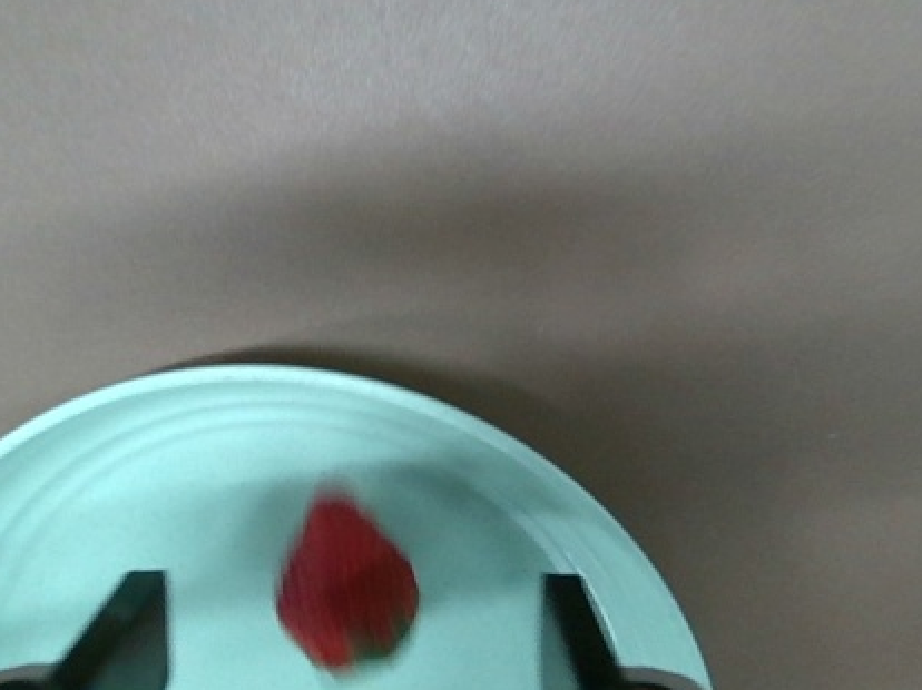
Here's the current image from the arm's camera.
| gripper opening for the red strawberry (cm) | 3.1 |
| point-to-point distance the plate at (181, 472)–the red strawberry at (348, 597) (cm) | 4.9 |
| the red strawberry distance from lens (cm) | 18.1 |
